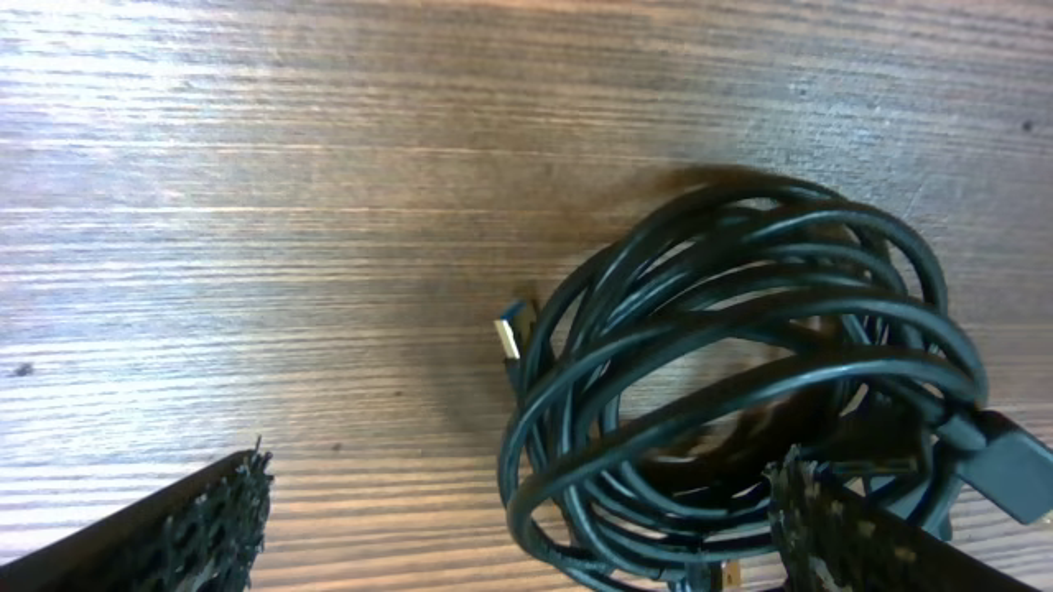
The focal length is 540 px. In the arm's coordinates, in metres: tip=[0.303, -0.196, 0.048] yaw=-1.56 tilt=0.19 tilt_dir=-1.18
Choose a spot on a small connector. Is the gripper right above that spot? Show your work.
Small connector: at (514, 326)
Where the gripper would land: (487, 334)
Error right in the picture: about 0.008 m
Error up in the picture: about 0.003 m
Picture right, in the arm's axes = (cos(yaw), sin(yaw)) = (cos(-1.56), sin(-1.56)) = (0.011, -1.000)
Picture up, in the arm's axes = (-sin(yaw), cos(yaw)) = (1.000, 0.011)
Move = error right * picture right + error up * picture up = 0.008 * (0.011, -1.000) + 0.003 * (1.000, 0.011) = (0.003, -0.008) m
New position = tip + move = (0.303, -0.196) + (0.003, -0.008) = (0.306, -0.204) m
Distance to move = sqrt(0.003^2 + (-0.008)^2) = 0.009 m
Lined up (within 0.02 m)? 0.009 < 0.02, so yes
